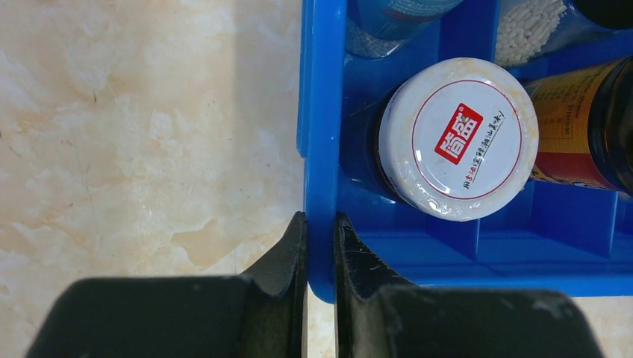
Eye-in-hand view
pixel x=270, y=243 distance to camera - 8.5 in
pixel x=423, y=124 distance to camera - 4.7 in
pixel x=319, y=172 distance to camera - 5.0 in
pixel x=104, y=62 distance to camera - 7.5 in
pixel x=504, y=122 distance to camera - 4.8 in
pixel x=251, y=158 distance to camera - 8.2 in
